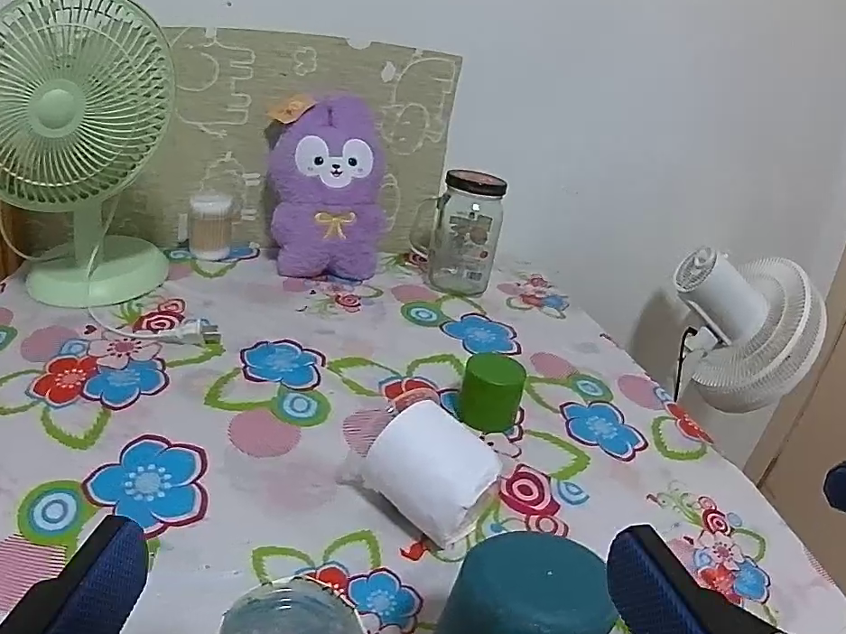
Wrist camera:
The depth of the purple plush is 24.1 inches.
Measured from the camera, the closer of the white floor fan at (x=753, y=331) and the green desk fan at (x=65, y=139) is the green desk fan.
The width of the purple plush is 5.3 inches.
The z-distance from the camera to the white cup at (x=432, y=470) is 12.2 inches.
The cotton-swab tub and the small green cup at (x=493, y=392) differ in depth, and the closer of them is the small green cup.
